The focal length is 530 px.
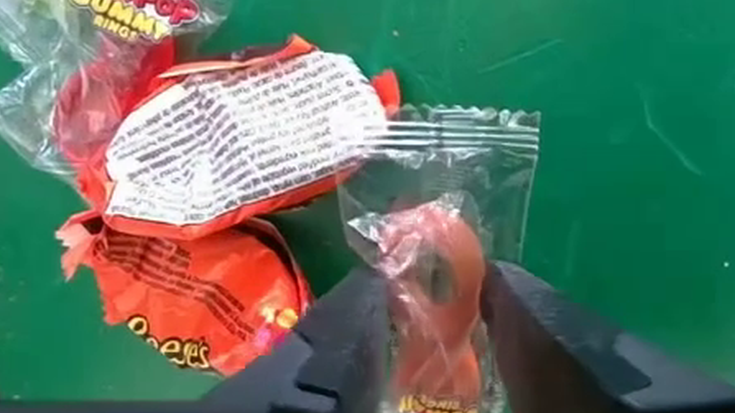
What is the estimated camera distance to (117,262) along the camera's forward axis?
5.02 inches

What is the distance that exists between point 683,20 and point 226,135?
85 millimetres

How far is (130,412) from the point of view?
0.04 meters

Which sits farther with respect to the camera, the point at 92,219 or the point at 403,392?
the point at 92,219

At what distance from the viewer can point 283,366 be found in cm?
6.6

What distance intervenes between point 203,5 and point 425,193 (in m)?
0.07

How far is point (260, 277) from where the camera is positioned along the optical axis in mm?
114

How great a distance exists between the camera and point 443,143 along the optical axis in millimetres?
101

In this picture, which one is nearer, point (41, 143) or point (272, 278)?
point (272, 278)

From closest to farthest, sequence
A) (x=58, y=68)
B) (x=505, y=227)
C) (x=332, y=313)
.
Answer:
(x=332, y=313) → (x=505, y=227) → (x=58, y=68)

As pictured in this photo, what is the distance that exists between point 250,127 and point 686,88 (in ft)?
0.26

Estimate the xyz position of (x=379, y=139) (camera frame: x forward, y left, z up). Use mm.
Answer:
(104, -2, 13)

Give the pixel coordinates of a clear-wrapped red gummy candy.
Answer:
(436, 295)

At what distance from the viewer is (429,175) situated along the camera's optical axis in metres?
0.10

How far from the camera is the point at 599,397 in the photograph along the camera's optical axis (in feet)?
0.20

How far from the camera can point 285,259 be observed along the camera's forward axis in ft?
0.38

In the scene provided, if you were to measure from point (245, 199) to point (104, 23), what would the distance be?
0.05m

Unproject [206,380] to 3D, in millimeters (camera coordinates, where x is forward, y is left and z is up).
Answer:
(149, 44, -47)
